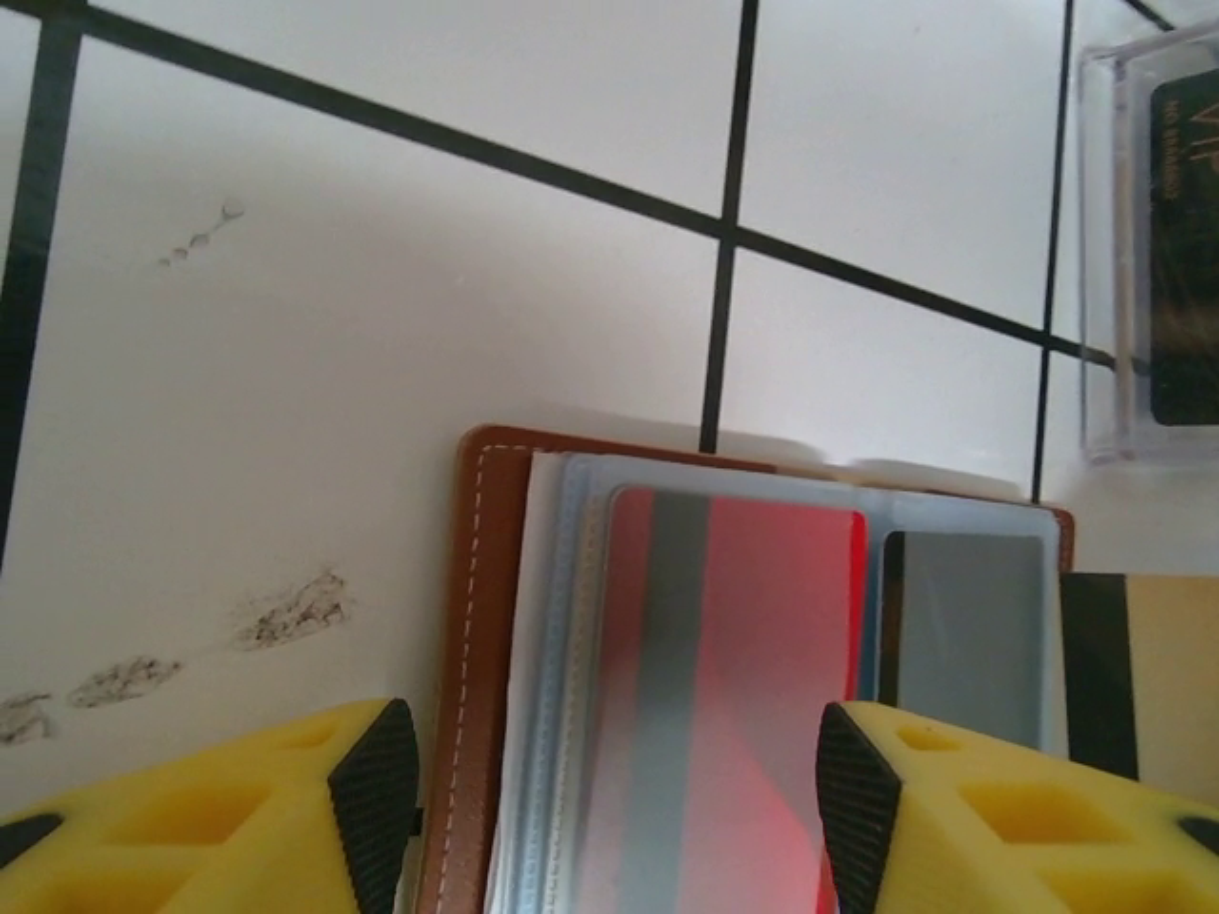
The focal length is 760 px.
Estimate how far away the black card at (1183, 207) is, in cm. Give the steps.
Physical size ≈ 8.9 cm
Opposite edges: (1183, 79), (1183, 425)
Size in pixels = 425 − 79 = 346 px
Distance = focal length × physical size ÷ size in pixels = 760 × 8.9 ÷ 346 = 19.5 cm
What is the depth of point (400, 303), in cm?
10.8
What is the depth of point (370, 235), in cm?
10.6
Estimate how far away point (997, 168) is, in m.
0.175
